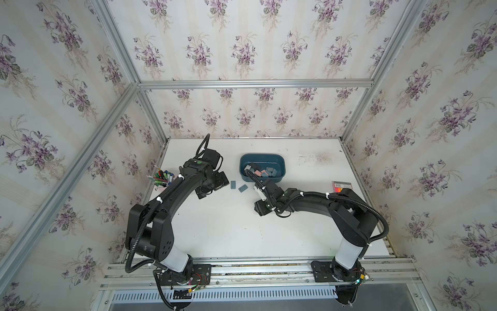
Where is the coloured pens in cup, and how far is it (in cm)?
(160, 177), 89.8 cm
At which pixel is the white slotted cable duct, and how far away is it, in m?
(122, 297), 0.694 m
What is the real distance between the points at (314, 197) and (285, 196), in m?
0.130
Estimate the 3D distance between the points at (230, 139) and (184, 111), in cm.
33.0
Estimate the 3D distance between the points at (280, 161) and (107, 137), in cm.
78.8
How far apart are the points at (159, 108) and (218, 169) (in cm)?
61.2
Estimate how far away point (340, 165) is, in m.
1.102
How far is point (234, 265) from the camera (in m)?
0.769
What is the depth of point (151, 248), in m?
0.437
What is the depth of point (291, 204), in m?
0.642
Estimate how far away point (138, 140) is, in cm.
99.4
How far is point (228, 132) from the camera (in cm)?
122.1
